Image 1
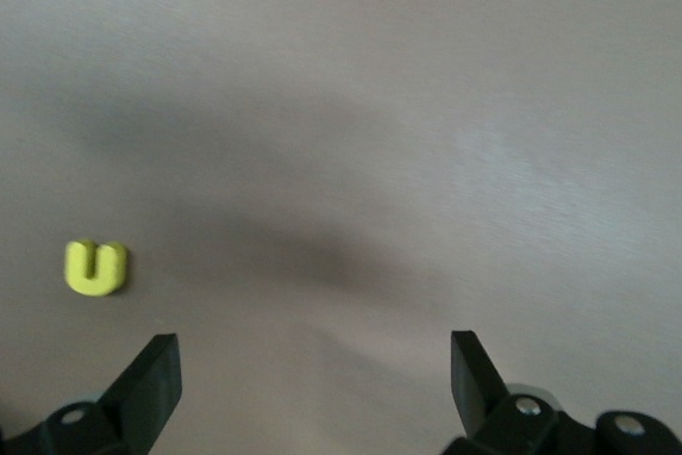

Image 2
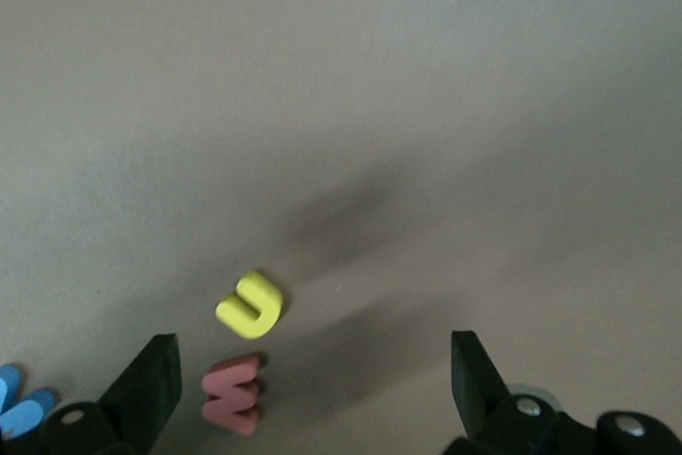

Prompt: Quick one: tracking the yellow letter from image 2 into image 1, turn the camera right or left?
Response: left

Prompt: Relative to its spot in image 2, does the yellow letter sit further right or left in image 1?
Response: left

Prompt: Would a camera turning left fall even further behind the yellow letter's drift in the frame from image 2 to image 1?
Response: no

